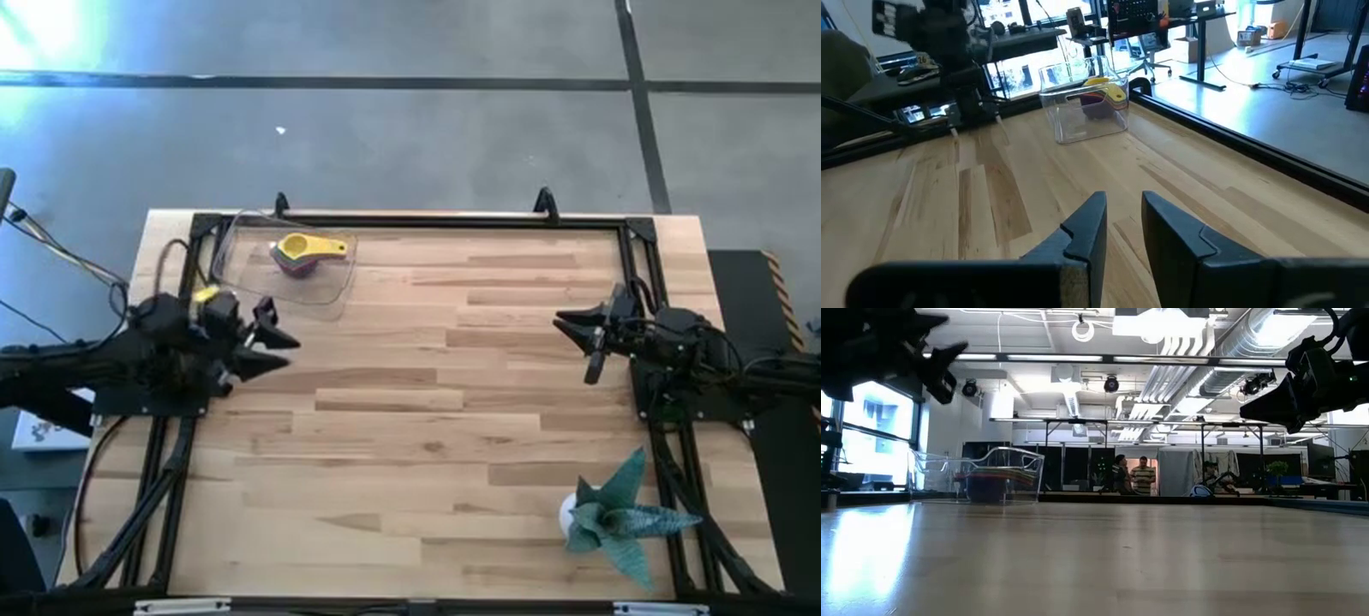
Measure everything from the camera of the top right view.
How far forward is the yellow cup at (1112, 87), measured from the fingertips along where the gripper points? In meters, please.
~0.440 m
